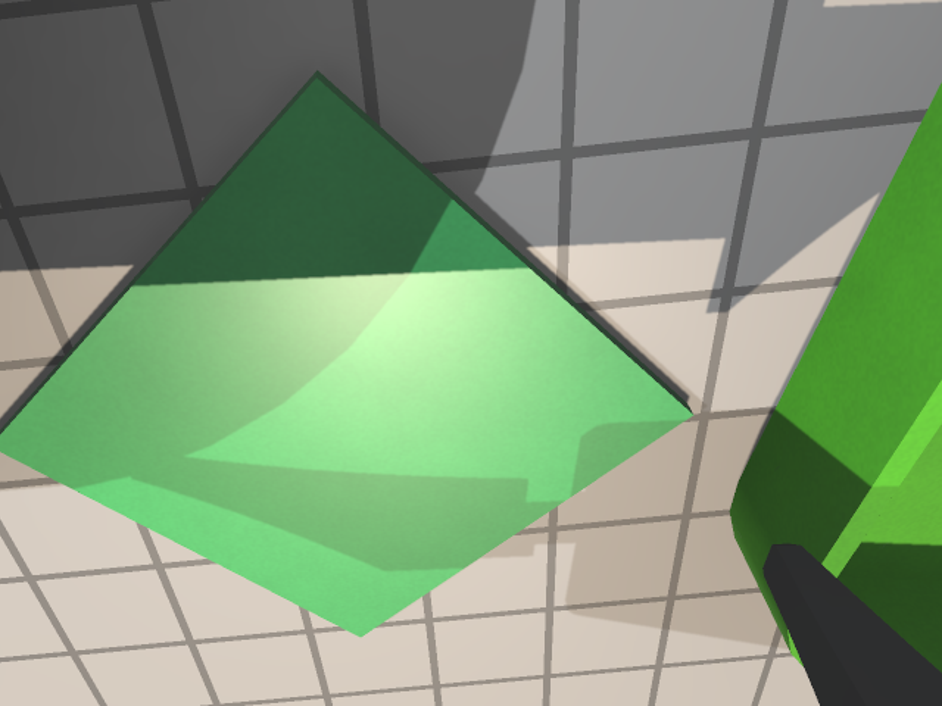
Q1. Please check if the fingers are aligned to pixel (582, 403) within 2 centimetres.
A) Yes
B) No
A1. B

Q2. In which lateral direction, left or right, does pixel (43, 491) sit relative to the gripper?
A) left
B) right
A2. A

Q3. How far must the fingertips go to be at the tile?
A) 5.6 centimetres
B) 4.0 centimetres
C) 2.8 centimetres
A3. C

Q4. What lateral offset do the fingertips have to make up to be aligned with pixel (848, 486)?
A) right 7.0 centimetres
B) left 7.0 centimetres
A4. A

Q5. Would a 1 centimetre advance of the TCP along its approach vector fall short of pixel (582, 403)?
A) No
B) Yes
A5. B

